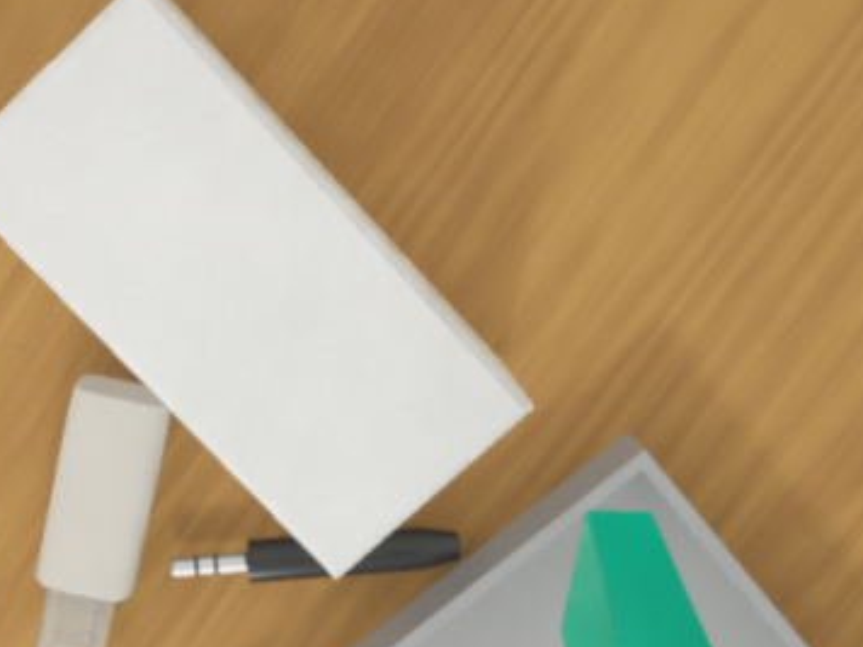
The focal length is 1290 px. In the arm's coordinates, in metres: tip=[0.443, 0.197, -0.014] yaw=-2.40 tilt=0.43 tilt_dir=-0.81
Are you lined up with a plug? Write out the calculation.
Plug: pixel (98, 514)
Where the gripper would land: (223, 446)
Offset right in the picture ≈ -0.022 m
Offset up in the picture ≈ -0.018 m
Picture right, in the arm's axes = (cos(yaw), sin(yaw)) = (cos(-2.40), sin(-2.40)) = (-0.737, -0.675)
Picture up, in the arm's axes = (-sin(yaw), cos(yaw)) = (0.675, -0.737)
Move = offset right × picture right + offset up × picture up = -0.022 × (-0.737, -0.675) + (-0.018) × (0.675, -0.737) = (0.004, 0.028) m
Goal = tip + move = (0.443, 0.197) + (0.004, 0.028) = (0.447, 0.225) m
Length of the move = √(0.004² + 0.028²) = 0.028 m
Lined up (within 0.02 m)? 0.028 ≥ 0.02, so no
